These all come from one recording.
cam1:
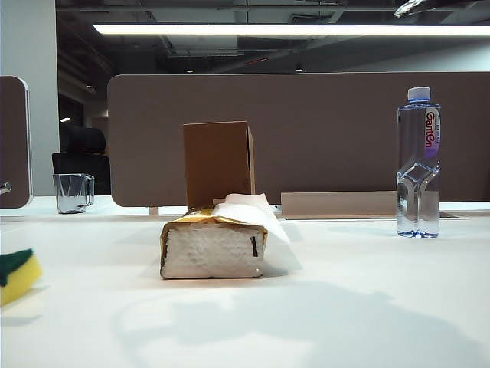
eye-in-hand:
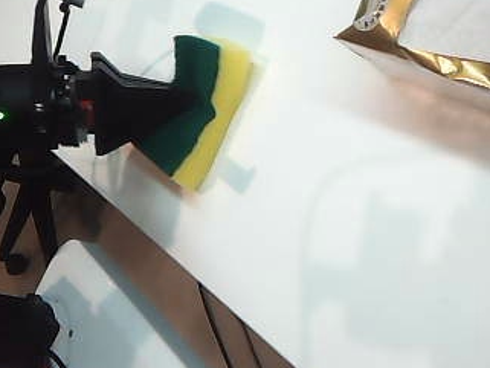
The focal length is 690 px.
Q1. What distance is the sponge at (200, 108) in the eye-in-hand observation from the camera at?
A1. It's about 48.7 centimeters away.

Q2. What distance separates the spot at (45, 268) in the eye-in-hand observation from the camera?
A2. Around 220.7 centimeters.

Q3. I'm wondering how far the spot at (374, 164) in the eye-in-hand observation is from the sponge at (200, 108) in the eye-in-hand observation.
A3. ~15.3 centimeters

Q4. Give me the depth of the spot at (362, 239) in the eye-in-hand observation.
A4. 37.5 centimeters or so.

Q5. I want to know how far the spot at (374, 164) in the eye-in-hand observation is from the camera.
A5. Looks like 38.0 centimeters.

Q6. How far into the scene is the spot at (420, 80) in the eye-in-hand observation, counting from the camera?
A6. Close to 34.1 centimeters.

